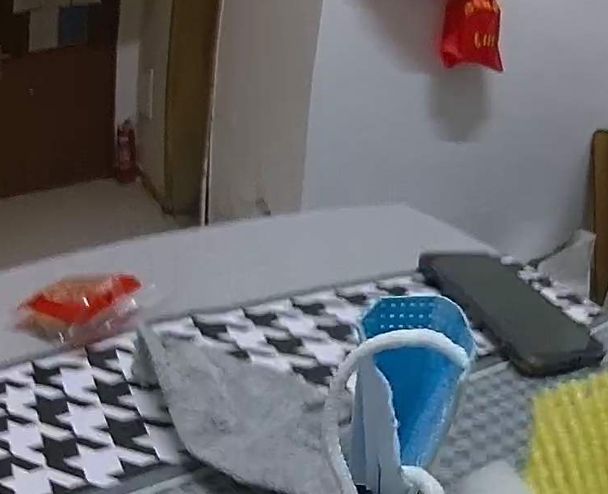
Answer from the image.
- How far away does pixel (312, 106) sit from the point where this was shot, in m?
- About 1.312 m.
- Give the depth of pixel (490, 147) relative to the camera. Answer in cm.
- About 165.5 cm.
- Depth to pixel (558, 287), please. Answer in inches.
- About 16.2 in.
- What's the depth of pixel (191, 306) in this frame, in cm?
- About 33.8 cm.
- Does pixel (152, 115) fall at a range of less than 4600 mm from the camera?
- Yes.
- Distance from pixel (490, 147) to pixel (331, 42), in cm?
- About 72.1 cm.
